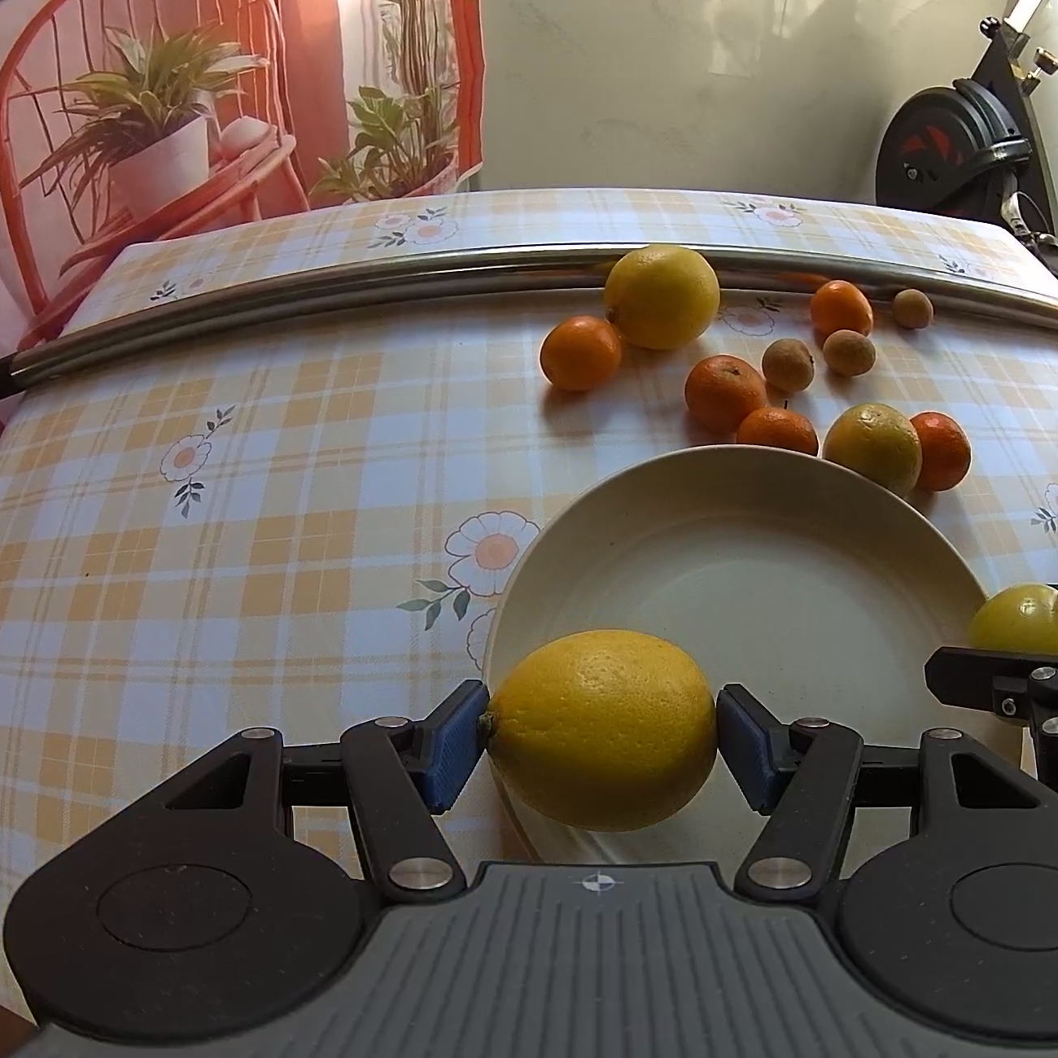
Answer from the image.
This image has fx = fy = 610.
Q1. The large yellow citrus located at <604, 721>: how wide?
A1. The large yellow citrus located at <604, 721>: about 5.2 centimeters.

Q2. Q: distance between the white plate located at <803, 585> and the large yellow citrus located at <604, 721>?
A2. Looks like 13.8 centimeters.

